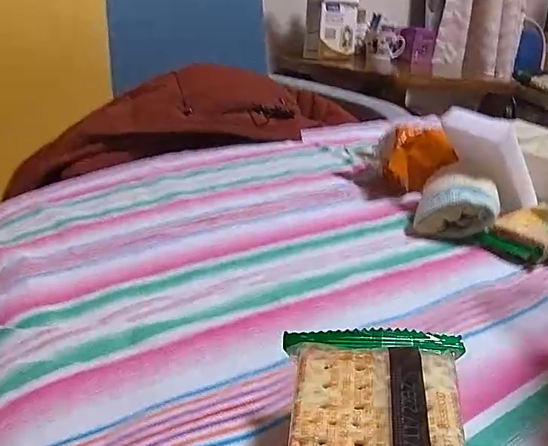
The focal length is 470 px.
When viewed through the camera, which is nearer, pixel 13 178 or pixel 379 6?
pixel 13 178

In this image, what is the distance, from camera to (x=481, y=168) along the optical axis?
0.312m

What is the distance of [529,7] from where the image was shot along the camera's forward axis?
184.9 cm

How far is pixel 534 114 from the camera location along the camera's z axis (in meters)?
1.629

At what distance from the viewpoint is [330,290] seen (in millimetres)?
249

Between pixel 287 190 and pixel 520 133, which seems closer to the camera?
pixel 287 190

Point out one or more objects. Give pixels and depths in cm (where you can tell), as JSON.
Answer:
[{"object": "rolled cloth", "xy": [455, 202], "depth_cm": 29.3}, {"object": "green-edged cracker packet", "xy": [527, 229], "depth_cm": 28.5}, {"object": "rust-brown jacket", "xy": [183, 112], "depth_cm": 53.0}, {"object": "cluttered desk", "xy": [463, 74]}, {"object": "striped tablecloth", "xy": [123, 339], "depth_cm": 21.3}, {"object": "orange snack packet", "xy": [417, 153], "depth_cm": 37.2}]

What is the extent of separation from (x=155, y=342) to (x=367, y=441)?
137 millimetres

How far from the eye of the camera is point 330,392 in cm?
11.1

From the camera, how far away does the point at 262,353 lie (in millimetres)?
201

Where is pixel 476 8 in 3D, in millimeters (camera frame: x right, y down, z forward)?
(681, -842, 1492)

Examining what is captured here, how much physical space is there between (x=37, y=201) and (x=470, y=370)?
392 mm

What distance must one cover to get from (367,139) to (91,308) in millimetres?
397

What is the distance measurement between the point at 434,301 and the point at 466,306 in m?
0.018

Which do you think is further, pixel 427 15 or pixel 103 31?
pixel 427 15

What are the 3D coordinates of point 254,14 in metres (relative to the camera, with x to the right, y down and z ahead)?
(-0.068, -0.504, 1.046)

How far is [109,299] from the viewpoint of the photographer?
0.245 m

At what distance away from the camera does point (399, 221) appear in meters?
0.334
